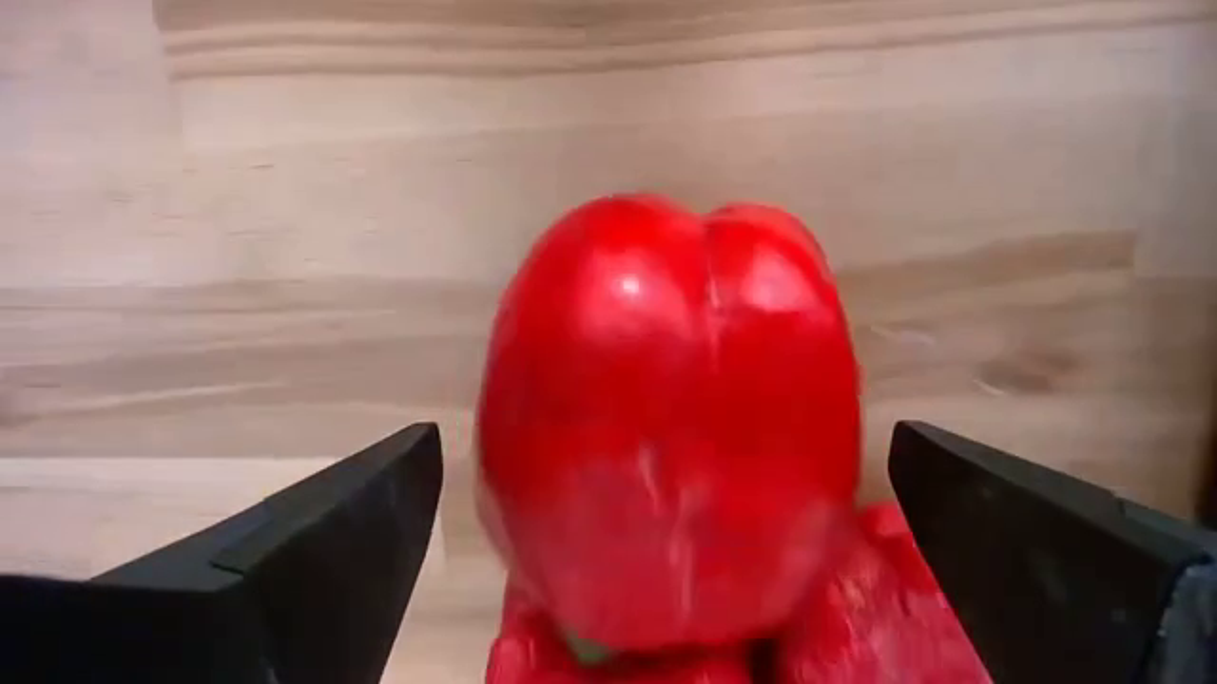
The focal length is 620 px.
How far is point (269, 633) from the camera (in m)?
0.062
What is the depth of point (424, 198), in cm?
16.0
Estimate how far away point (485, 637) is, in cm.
19.8
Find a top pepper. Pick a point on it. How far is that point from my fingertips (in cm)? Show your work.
Where the fingertips would meet: pixel (679, 449), depth ≈ 10.9 cm
Top pepper: pixel (664, 418), depth ≈ 10.6 cm
Forward = object depth − fingertip depth = 10.6 − 10.9 = -0.3 cm
Right of the fingertips ≈ -0.3 cm
Down from the fingertips ≈ -0.6 cm
Straight-line distance = √(forward² + right² + down²) = √((-0.3)² + (-0.3)² + (-0.6)²) = 0.7 cm
